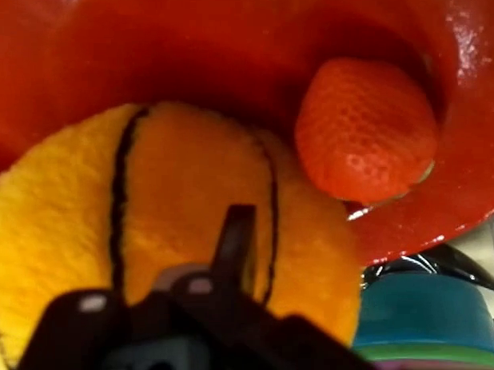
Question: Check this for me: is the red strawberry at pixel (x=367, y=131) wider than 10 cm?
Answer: no

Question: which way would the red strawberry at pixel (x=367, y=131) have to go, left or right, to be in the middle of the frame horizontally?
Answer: left

